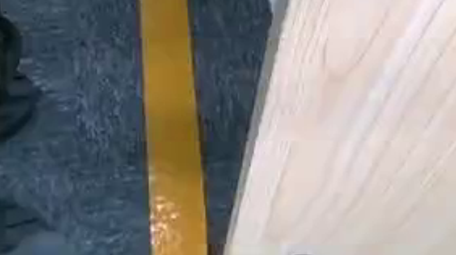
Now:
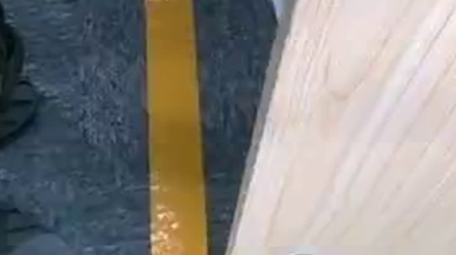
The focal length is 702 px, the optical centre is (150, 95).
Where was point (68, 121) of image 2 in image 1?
[65, 115]
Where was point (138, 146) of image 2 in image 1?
[135, 137]
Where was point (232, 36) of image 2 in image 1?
[226, 26]
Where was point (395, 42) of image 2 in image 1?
[392, 23]
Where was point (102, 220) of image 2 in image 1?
[101, 212]
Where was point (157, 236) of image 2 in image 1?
[156, 227]
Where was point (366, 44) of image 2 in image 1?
[363, 25]
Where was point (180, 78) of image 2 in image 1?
[176, 69]
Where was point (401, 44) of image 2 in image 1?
[398, 24]
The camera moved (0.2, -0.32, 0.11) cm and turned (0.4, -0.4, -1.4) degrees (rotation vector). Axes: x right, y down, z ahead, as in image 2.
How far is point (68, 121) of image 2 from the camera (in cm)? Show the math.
Same point in image 1: (65, 115)
Lens distortion: small
With the camera's turn undone = (65, 115) rotated by (-0.4, 0.4, 1.4) degrees = (69, 118)
Shift in y = 118 - 121 = -3 px, too small to triangulate
Depth by eye: about 80.2 cm
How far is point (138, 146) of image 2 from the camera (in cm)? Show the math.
Same point in image 1: (135, 137)
Lens distortion: small
With the camera's turn undone = (135, 137) rotated by (-0.4, 0.4, 1.4) degrees = (139, 142)
Shift in y = 142 - 146 = -4 px, too small to triangulate
Depth by eye: about 79.2 cm
